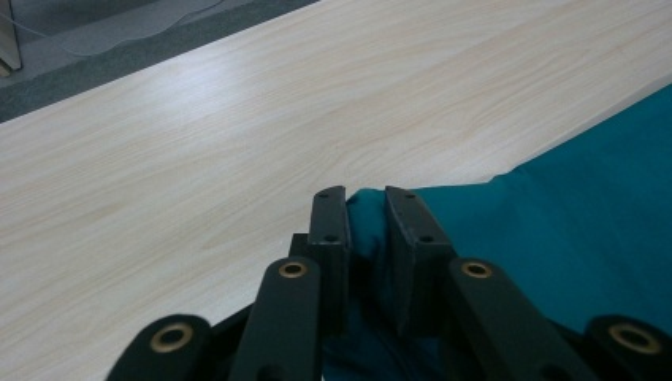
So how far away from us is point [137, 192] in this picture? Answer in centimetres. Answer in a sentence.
From the look of it, point [137, 192] is 22.5 cm from the camera.
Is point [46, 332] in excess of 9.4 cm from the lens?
yes
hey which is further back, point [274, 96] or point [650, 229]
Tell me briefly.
For point [274, 96] versus point [650, 229], the deeper object is point [274, 96].
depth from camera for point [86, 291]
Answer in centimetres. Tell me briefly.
The camera is separated from point [86, 291] by 19.5 cm.
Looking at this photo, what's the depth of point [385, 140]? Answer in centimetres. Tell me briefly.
The distance from the camera to point [385, 140] is 24.2 cm.
